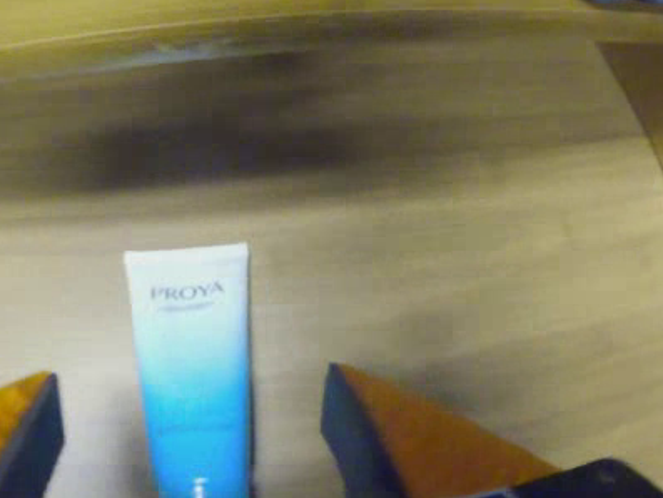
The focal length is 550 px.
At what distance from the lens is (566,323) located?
12.51 inches

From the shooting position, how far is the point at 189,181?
30.9cm

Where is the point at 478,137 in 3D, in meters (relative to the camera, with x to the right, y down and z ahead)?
(0.100, -0.080, 0.348)

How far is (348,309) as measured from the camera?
300mm

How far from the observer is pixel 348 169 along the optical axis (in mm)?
327

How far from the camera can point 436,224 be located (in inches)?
12.79

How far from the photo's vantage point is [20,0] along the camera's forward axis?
0.405 ft

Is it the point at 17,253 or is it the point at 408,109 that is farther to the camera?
the point at 408,109

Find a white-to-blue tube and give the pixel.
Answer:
(194, 383)

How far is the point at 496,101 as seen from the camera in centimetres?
36.0

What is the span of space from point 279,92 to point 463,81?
131 millimetres

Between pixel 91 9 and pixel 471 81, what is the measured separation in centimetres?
29.6

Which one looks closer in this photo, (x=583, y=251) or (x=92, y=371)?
(x=92, y=371)

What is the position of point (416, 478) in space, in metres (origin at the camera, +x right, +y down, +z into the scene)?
(0.020, 0.054, 0.103)

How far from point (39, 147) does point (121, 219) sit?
8.1 centimetres

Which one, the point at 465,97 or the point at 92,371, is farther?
the point at 465,97

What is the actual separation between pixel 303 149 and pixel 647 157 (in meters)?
0.26

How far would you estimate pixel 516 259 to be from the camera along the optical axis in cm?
32.6
